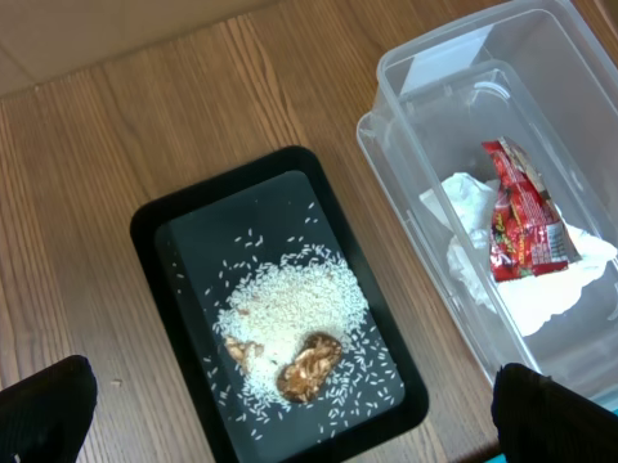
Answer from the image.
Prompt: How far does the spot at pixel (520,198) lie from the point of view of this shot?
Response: 37.3 cm

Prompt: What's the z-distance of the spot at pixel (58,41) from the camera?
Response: 39.6 cm

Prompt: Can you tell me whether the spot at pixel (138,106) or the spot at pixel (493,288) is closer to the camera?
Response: the spot at pixel (493,288)

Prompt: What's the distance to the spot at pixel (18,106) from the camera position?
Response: 43.2 cm

